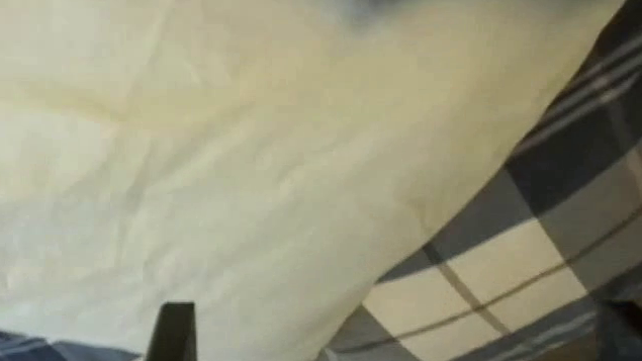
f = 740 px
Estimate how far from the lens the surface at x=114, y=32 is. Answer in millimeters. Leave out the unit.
310

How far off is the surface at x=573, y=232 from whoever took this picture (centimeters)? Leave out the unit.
59.5

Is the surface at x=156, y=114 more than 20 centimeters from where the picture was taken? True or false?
true

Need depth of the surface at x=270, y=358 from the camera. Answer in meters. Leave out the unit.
0.636

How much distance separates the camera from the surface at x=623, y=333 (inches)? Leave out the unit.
6.0

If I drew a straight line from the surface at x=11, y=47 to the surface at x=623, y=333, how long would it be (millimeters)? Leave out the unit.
275

